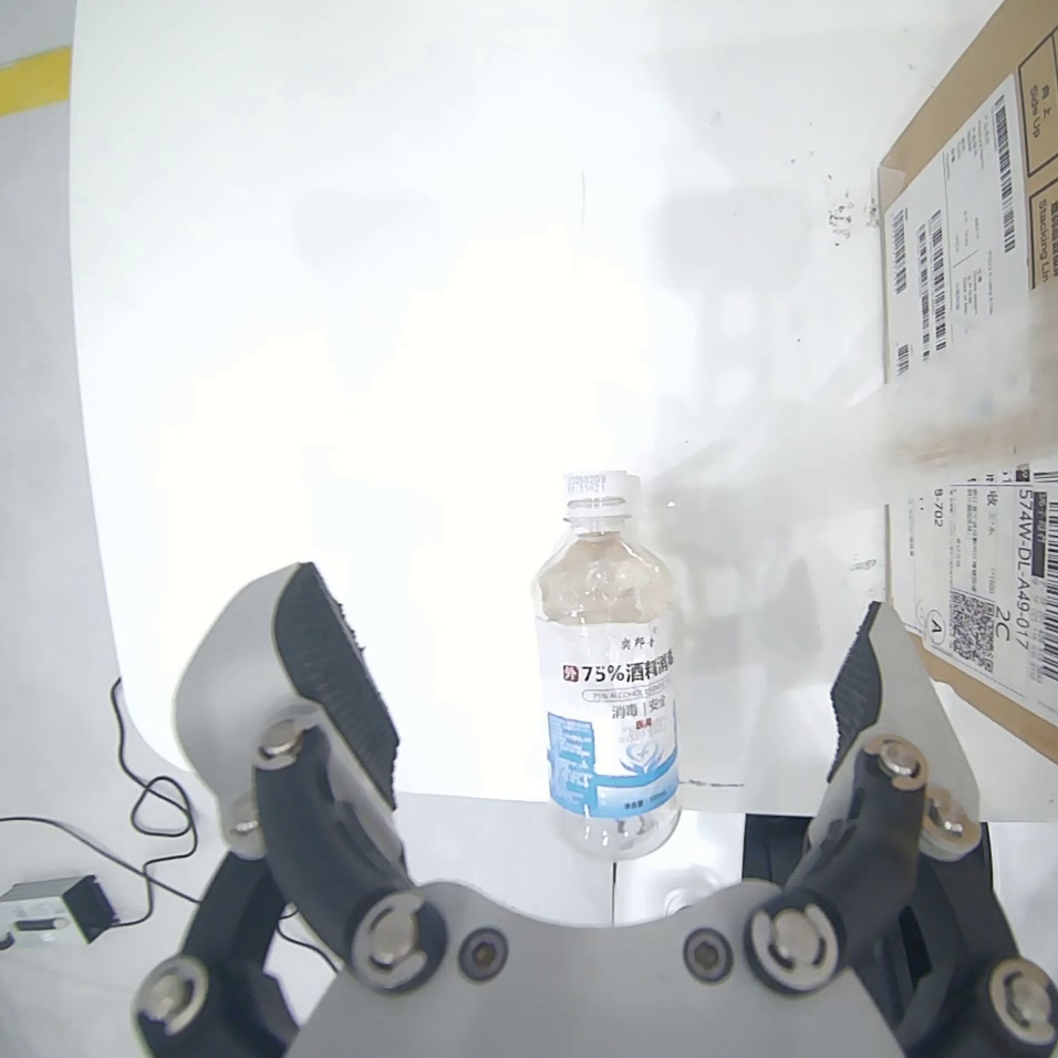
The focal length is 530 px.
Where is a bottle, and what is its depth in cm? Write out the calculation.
Pixel: (603, 594)
Edges: (600, 471), (611, 859)
Apparent span = √((611 − 600)² + (859 − 471)²) = 388 px
Physical span ≈ 17.7 cm
Depth = focal length × physical span / apparent span = 530 × 17.7 / 388 = 24.2 cm
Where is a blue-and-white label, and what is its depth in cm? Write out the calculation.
Pixel: (608, 696)
Edges: (605, 625), (615, 816)
Apparent span = √((615 − 605)² + (816 − 625)²) = 191 px
Physical span ≈ 8.8 cm
Depth = focal length × physical span / apparent span = 530 × 8.8 / 191 = 24.4 cm
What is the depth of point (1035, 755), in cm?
28.9
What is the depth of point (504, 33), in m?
0.234
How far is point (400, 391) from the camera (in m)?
0.271
